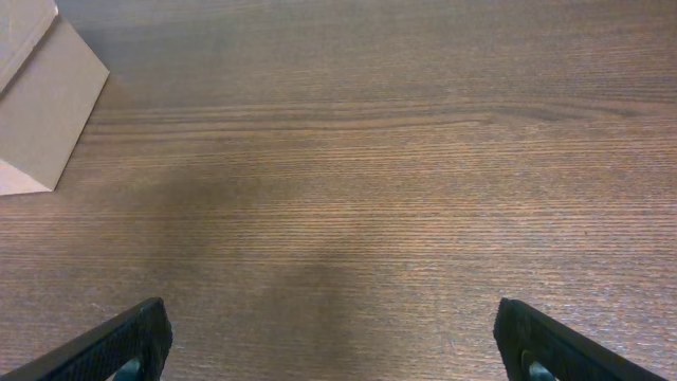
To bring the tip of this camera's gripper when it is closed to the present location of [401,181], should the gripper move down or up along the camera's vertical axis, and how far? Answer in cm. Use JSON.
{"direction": "up", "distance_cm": 4.0}

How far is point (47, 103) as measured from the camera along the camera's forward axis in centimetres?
25.3

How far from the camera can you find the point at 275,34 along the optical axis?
0.329 meters

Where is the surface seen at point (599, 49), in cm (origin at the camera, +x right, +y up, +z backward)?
(20.9, 11.1, -27.0)

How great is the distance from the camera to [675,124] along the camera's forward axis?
0.226m

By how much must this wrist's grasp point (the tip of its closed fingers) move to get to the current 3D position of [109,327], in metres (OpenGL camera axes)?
(-0.048, 0.005, 0.022)

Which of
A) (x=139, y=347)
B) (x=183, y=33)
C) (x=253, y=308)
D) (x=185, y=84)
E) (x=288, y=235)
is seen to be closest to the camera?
(x=139, y=347)

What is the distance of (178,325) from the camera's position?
0.639 ft

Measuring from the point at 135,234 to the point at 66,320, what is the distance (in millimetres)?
61

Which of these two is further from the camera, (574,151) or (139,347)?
(574,151)

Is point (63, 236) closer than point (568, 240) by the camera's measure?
No

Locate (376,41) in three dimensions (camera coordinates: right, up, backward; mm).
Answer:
(36, 132, -306)

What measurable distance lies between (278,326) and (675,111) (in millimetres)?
294

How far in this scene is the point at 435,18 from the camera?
31.4 centimetres

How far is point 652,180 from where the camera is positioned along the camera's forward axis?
207 mm

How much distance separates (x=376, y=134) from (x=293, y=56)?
0.120 metres

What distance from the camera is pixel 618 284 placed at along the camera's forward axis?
0.588 feet

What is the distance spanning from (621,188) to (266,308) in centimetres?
22.4

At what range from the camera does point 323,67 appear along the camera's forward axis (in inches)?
11.66

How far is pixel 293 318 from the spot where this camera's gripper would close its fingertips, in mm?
104

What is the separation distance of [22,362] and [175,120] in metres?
0.185

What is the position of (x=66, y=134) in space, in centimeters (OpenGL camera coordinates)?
(-21.4, 4.3, -27.0)

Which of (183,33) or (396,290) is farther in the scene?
(183,33)

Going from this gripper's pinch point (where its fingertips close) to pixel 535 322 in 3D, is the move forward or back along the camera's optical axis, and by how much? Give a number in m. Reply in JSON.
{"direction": "back", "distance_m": 0.017}

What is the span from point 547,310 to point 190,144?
25.9 centimetres

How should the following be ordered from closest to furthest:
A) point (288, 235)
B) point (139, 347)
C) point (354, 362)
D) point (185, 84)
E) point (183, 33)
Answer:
point (139, 347)
point (354, 362)
point (288, 235)
point (185, 84)
point (183, 33)

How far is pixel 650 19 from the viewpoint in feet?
0.921
